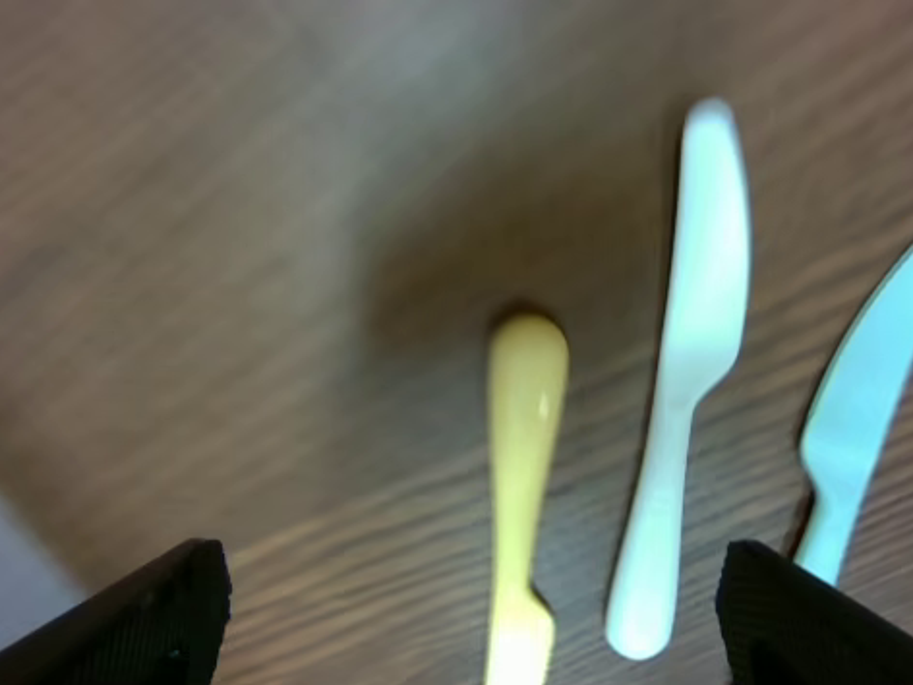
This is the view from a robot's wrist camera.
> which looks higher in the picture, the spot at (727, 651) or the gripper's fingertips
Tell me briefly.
In the picture, the gripper's fingertips appear higher than the spot at (727, 651).
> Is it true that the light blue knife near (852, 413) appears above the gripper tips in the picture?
Yes.
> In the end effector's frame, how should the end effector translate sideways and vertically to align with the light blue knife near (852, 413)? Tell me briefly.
Go 11.5cm to the right and 2.4cm down.
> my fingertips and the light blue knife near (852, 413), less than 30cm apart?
Yes
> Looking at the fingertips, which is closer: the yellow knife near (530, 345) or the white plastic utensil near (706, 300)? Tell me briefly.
Looks like the yellow knife.
